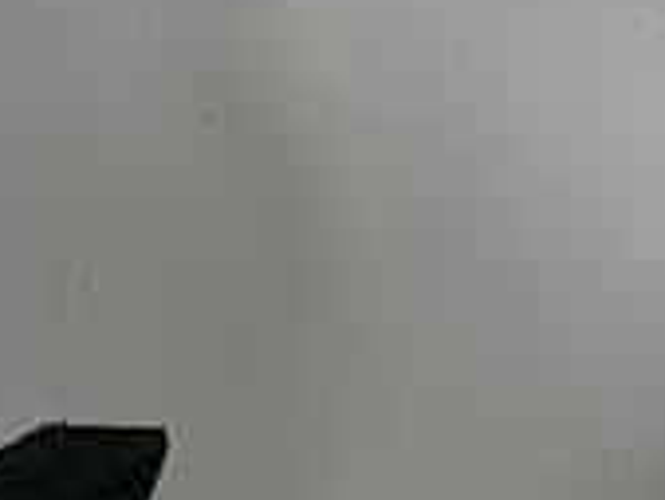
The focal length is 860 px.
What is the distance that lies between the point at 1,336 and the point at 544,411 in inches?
9.06

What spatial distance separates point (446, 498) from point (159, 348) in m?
0.15

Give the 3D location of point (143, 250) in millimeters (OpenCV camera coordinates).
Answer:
(-63, -1, 313)

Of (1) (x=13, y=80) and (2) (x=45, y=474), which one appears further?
(1) (x=13, y=80)

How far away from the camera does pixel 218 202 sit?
0.32 metres

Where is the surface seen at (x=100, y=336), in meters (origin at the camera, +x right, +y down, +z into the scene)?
(-0.077, 0.028, 0.315)

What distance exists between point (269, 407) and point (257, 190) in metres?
0.09

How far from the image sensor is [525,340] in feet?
1.26

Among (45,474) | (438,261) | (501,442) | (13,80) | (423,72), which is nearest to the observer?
(45,474)

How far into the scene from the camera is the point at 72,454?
16.4 centimetres

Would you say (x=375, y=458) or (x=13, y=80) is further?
(x=375, y=458)

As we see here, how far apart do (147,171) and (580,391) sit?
0.23m

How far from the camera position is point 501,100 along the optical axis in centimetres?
35.3

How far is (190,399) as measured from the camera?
1.091ft

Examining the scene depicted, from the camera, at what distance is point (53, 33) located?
28.6cm

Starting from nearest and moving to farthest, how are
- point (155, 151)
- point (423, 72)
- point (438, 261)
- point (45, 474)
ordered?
point (45, 474) < point (155, 151) < point (423, 72) < point (438, 261)

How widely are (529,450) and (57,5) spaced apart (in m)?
0.27

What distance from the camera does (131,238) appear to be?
1.020ft

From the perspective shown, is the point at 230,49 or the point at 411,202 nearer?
the point at 230,49

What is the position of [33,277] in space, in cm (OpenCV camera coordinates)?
(-9.5, 0.8, 30.3)

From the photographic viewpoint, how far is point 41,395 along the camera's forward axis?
31.3 centimetres

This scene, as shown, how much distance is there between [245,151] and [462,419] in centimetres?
15.5

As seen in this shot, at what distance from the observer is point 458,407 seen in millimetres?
379
